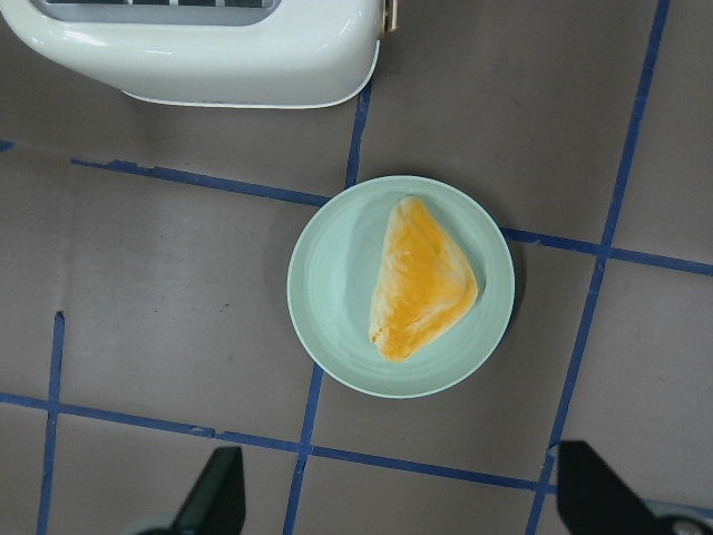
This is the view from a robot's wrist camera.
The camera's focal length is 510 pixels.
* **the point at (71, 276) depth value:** 0.475 m
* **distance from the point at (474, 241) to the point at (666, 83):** 0.216 m
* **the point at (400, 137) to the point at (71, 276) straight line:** 0.327 m
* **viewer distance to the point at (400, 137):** 0.455 m
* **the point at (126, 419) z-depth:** 0.496 m
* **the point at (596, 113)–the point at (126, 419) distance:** 0.519 m
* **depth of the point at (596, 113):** 0.451 m
